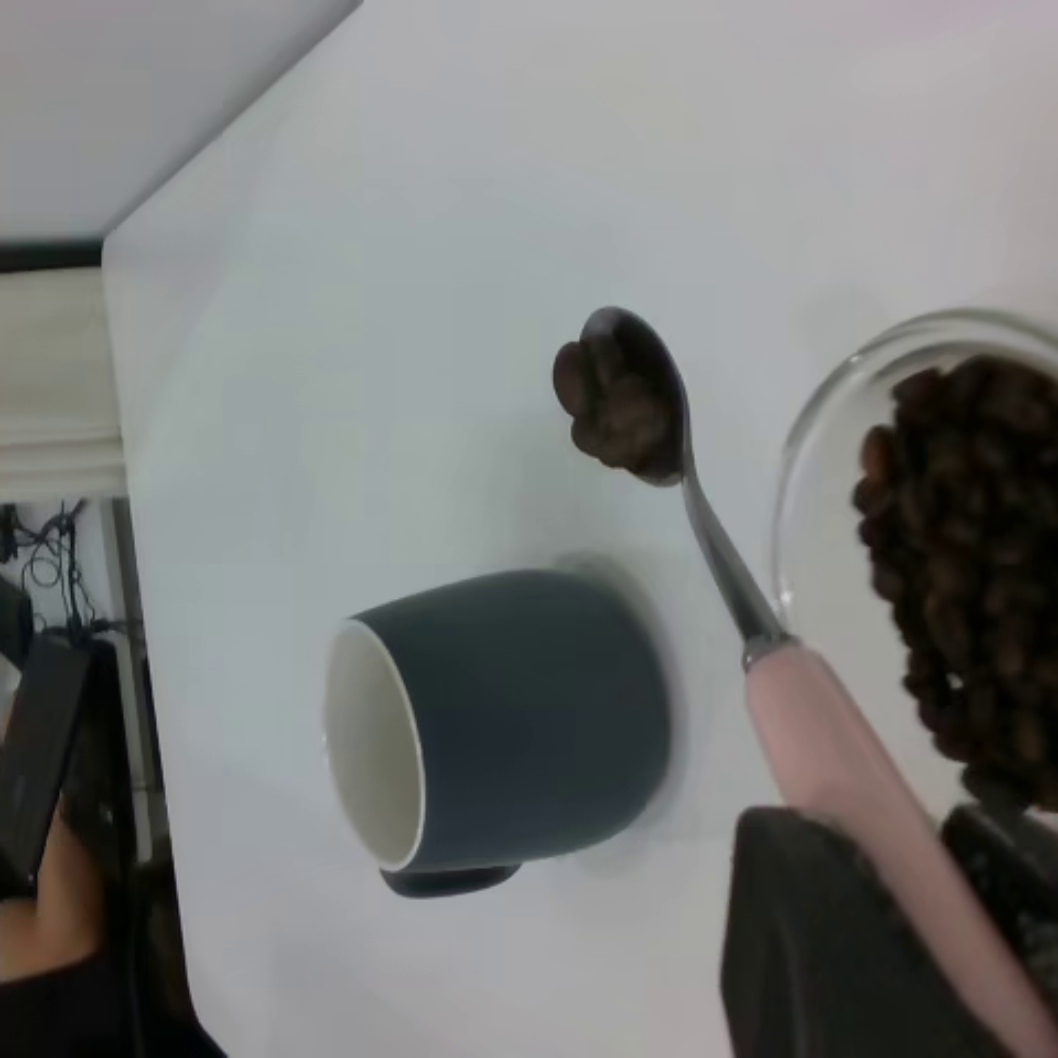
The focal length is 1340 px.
- would the coffee cup seen at (541, 717) be more than 70 mm across
A. Yes
B. No
- A.
- Let's figure out how wide the grey cup seen at (497, 719) is.
A. 53 mm
B. 78 mm
C. 114 mm
- C.
- What's the depth of the coffee cup seen at (541, 717) in this frame?
A. 848 mm
B. 394 mm
- B.
